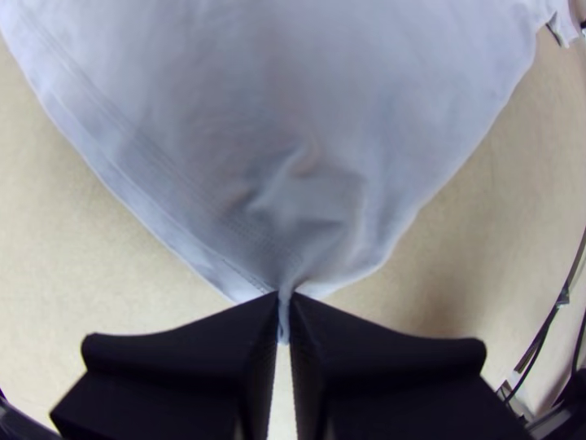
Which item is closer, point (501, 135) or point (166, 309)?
point (166, 309)

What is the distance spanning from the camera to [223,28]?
0.350 ft

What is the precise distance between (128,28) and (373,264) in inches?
6.71

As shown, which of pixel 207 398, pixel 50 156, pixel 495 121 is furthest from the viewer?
pixel 495 121

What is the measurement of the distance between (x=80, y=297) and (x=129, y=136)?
3.26 inches

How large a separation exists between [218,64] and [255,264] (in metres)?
0.09

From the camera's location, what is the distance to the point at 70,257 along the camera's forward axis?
0.10 metres

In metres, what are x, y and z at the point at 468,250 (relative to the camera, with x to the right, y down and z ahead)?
(0.104, 0.018, 0.143)

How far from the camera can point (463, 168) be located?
137 millimetres

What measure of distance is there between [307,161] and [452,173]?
0.08m

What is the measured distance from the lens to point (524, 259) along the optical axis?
15.6 cm

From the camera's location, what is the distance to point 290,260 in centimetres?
12.1

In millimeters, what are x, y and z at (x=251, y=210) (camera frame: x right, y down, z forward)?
(-17, -4, 117)

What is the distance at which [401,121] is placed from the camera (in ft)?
0.41

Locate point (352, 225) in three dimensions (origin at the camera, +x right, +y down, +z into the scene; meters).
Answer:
(0.027, 0.002, 0.124)

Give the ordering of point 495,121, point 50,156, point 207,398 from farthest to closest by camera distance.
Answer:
point 495,121 → point 50,156 → point 207,398

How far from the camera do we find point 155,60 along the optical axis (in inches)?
4.08

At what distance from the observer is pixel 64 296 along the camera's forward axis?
0.10 meters

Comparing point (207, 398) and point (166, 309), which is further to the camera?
point (166, 309)

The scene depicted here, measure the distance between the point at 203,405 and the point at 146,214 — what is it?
0.315 ft

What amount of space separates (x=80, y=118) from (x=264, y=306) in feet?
0.40

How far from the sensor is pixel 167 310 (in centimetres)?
11.6

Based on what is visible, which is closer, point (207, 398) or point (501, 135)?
point (207, 398)
